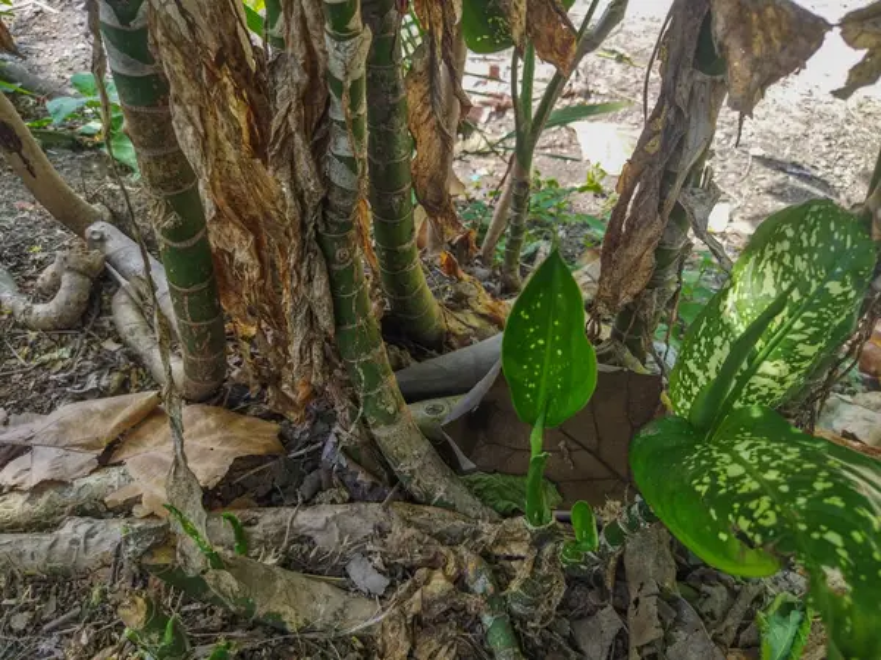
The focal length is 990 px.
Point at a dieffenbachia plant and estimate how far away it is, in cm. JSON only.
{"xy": [546, 367], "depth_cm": 66.2}
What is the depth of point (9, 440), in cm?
86.8
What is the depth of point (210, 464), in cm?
83.9
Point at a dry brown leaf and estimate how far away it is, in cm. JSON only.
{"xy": [566, 443], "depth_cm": 82.4}
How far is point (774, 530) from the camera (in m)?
0.554
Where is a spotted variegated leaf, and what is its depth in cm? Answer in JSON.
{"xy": [805, 317], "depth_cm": 68.7}
